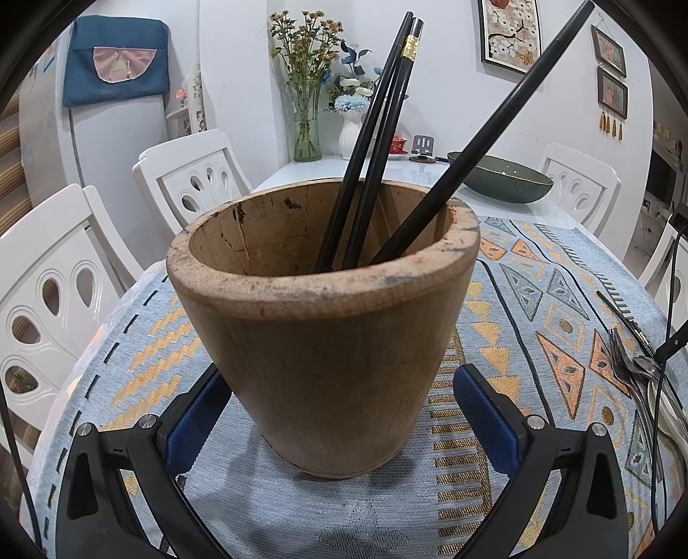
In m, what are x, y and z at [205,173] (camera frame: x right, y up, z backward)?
(-0.317, 0.275, -0.519)

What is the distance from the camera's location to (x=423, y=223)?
83 millimetres

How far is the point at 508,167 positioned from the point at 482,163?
0.253 ft

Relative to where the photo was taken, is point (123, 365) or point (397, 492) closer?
point (397, 492)

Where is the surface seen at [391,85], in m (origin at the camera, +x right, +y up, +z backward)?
(0.021, 0.086, -0.085)

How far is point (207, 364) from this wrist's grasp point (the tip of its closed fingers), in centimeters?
11.8

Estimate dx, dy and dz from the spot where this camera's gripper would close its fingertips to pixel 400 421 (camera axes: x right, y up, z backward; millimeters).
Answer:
(21, -11, 47)

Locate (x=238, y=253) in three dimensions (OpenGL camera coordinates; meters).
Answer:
(-0.045, 0.017, -0.109)

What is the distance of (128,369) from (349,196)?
0.745ft

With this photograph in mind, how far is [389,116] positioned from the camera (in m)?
0.088

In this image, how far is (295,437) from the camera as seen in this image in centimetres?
8.1

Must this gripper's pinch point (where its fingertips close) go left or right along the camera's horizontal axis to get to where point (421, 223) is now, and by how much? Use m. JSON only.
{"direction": "right", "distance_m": 0.027}

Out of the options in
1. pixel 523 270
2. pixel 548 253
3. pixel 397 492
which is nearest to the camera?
pixel 397 492

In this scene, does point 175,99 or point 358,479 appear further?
point 175,99

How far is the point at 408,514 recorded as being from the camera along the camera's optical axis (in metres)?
0.091

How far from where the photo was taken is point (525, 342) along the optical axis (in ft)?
0.566

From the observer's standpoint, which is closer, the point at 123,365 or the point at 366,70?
the point at 123,365

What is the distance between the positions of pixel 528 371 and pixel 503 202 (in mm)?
470

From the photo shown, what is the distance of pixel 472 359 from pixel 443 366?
2.3 cm

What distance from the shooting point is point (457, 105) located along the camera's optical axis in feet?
2.337

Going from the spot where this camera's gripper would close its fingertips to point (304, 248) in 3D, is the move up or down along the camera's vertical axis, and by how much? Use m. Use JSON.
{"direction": "up", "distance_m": 0.055}

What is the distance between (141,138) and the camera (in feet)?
2.150

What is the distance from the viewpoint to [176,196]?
1.396 feet

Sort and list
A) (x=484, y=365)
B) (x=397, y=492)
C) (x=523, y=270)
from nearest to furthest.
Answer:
1. (x=397, y=492)
2. (x=484, y=365)
3. (x=523, y=270)

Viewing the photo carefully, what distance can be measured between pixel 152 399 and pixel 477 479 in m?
0.223

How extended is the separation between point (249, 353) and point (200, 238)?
0.054 m

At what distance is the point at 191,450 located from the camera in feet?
0.214
